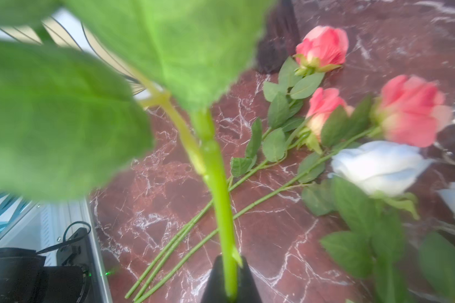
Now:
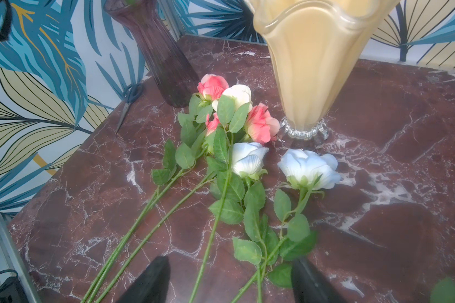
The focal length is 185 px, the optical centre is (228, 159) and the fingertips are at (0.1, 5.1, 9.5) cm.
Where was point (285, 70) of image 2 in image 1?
out of view
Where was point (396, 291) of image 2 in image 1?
out of view
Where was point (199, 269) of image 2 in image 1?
out of view
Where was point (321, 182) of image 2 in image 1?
out of view
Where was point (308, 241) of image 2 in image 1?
out of view
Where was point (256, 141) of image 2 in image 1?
[397, 141]
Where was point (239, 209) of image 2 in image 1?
[363, 252]
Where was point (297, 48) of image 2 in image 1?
out of view
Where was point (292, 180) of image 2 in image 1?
out of view
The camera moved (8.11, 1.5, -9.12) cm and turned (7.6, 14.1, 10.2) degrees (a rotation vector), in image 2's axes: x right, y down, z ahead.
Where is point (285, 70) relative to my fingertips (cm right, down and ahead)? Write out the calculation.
In image 1: out of view, so can't triangulate
Depth ≈ 20.8 cm
Right of the camera ≈ 6.3 cm
Down from the camera ≈ -9.3 cm
Offset = (right, down, depth) - fingertips = (6.3, -9.3, 20.8) - (0.1, 5.1, 9.5) = (6.2, -14.4, 11.3) cm
Is that point where the fingertips would close? no
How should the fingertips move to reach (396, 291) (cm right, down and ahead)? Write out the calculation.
In image 1: out of view, so can't triangulate
Depth ≈ 22.6 cm
Right of the camera ≈ 20.6 cm
Down from the camera ≈ 15.1 cm
Offset = (right, down, depth) - fingertips = (20.6, 15.1, 22.6) - (0.1, 5.1, 9.5) = (20.5, 10.0, 13.1) cm
Is that point where the fingertips would close? no
